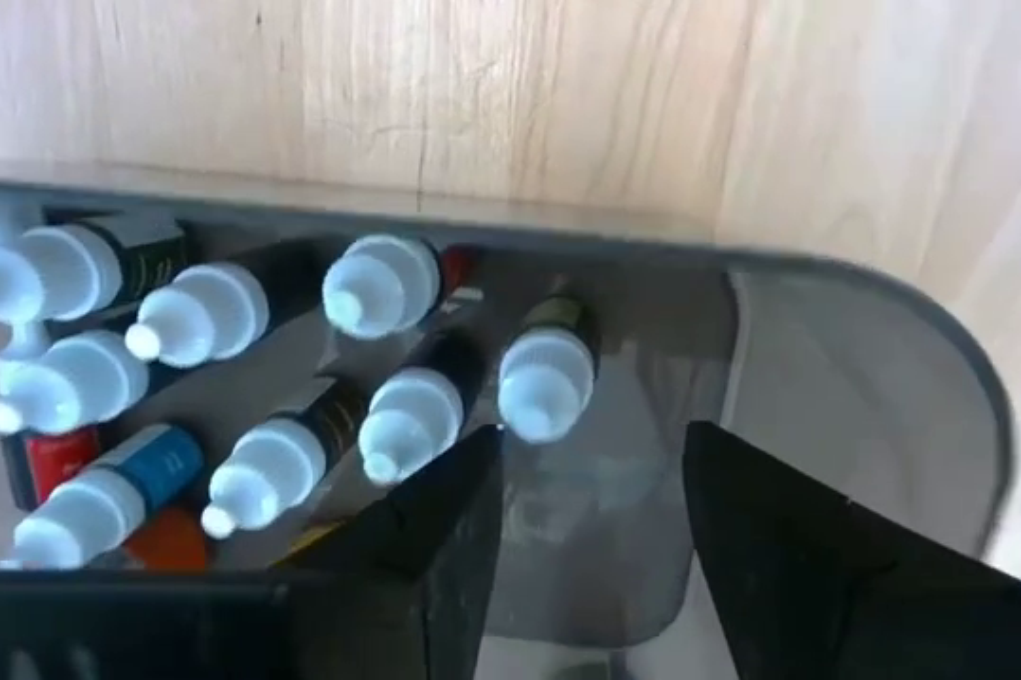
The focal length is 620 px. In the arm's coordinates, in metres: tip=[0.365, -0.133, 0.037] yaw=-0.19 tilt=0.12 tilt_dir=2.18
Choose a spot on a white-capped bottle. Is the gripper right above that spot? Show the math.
White-capped bottle: at (86, 266)
Spot straight below the gripper: (600, 378)
Gap right in the image ≈ -0.097 m
Gap up in the image ≈ 0.032 m
Image right, in the arm's axes = (cos(yaw), sin(yaw)) = (cos(-0.19), sin(-0.19)) = (0.982, -0.189)
Image up, in the arm's axes = (-sin(yaw), cos(yaw)) = (0.189, 0.982)
Move = gap right * image right + gap up * image up = -0.097 * (0.982, -0.189) + 0.032 * (0.189, 0.982) = (-0.089, 0.050) m
Goal = tip + move = (0.365, -0.133) + (-0.089, 0.050) = (0.276, -0.083) m
Length of the move = sqrt((-0.089)^2 + 0.050^2) = 0.102 m
Lined up (within 0.02 m)? 0.102 >= 0.02, so no
